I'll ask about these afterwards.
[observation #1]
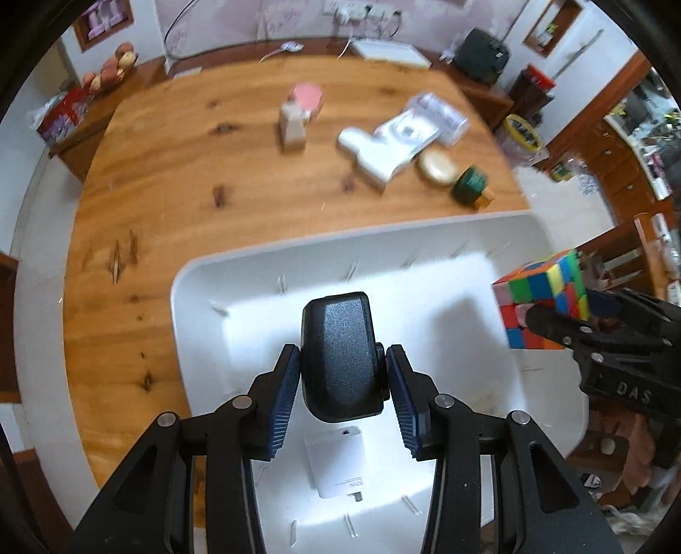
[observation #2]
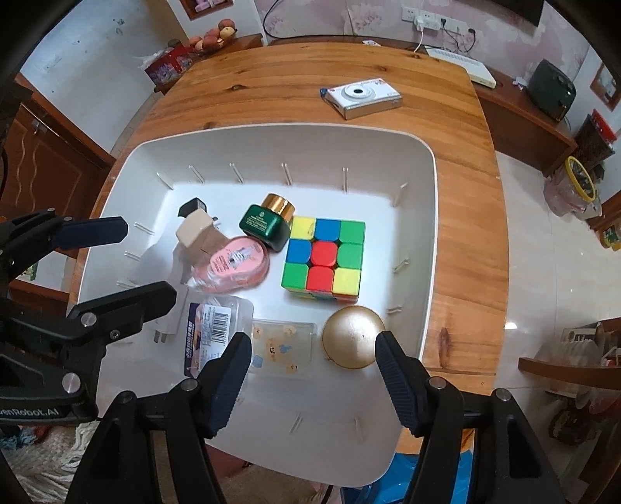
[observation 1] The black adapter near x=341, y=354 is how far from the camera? about 4.2in
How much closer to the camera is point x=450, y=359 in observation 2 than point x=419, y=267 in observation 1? 2.5in
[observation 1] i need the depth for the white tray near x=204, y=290 about 6.3in
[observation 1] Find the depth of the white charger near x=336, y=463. about 6.5in
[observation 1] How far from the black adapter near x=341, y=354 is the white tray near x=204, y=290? about 4.3in
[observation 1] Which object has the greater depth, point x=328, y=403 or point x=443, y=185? point x=443, y=185
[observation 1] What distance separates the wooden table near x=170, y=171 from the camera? about 9.1in
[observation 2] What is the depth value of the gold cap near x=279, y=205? about 7.9in
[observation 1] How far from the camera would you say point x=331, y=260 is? about 7.3in
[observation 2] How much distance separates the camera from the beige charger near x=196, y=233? about 6.9in
